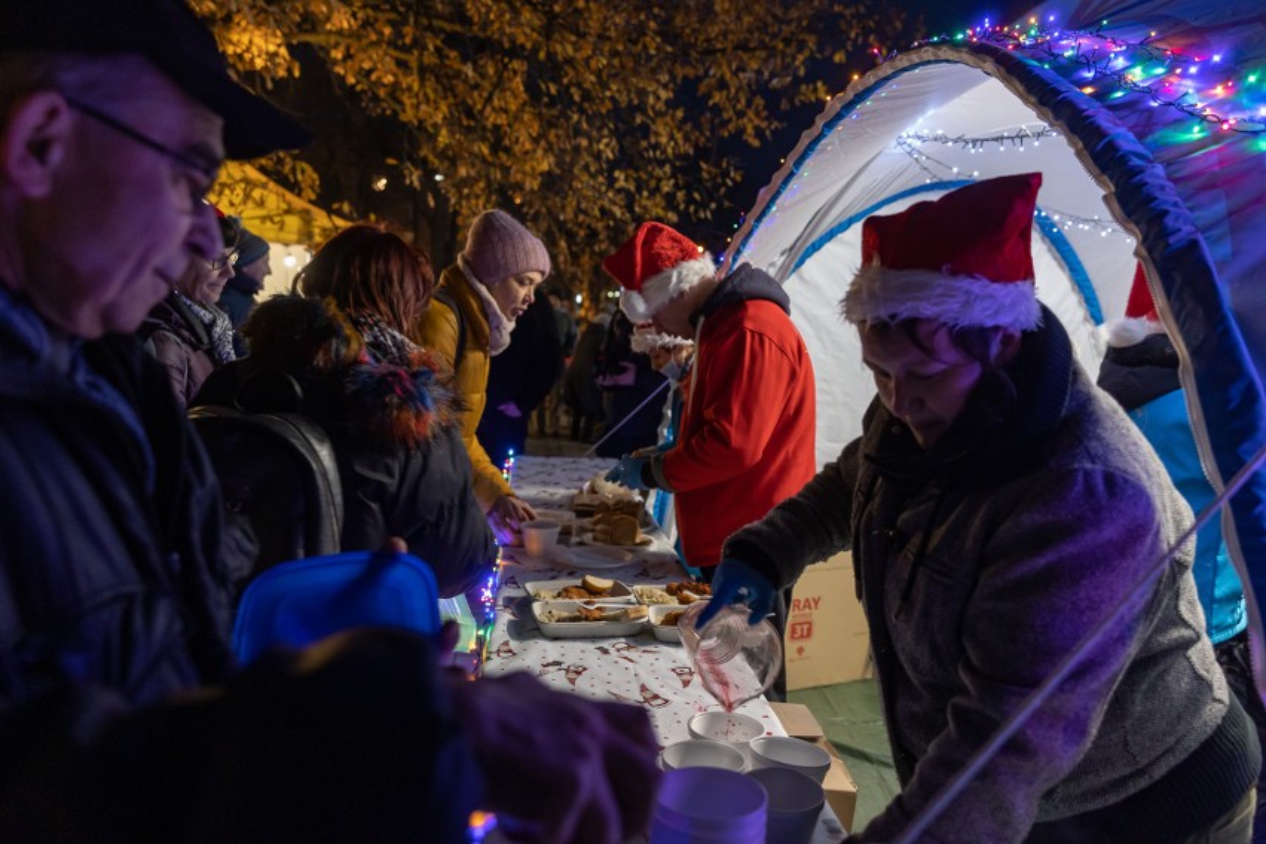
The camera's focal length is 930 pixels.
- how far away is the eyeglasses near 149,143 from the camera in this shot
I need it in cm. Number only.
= 76.4
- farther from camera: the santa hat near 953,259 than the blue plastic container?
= Yes
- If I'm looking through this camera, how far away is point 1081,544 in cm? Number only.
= 109.8
